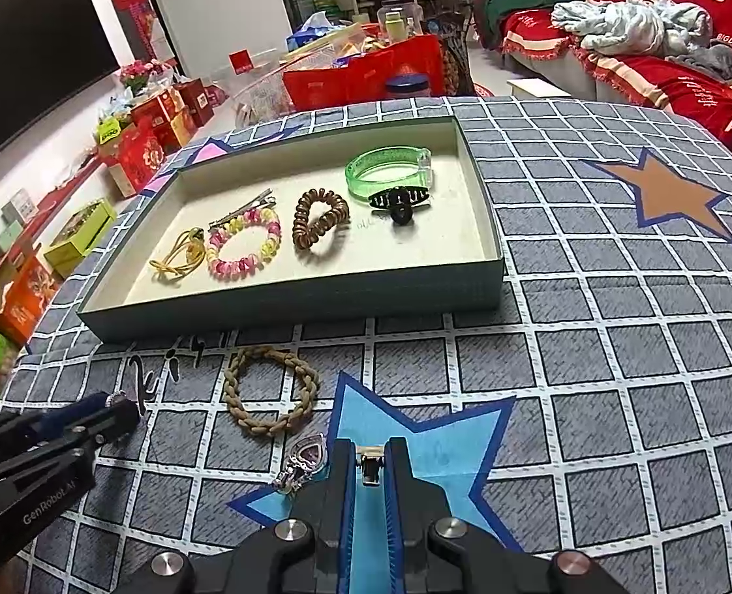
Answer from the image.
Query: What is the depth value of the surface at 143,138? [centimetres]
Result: 204 centimetres.
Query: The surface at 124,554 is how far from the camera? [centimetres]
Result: 15 centimetres.
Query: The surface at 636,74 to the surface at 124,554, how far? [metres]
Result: 1.54 metres.
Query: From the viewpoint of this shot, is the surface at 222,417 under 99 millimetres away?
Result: Nope.
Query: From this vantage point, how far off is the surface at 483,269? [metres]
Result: 0.19 metres.
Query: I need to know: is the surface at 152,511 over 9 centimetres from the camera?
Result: Yep.
